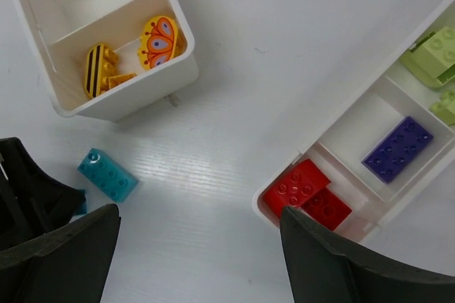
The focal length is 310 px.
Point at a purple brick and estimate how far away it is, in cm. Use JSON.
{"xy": [408, 139], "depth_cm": 30.4}
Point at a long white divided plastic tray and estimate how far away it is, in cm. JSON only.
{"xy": [393, 97], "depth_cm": 30.4}
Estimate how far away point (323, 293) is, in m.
0.092
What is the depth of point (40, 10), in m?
0.327
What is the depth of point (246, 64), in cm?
34.9
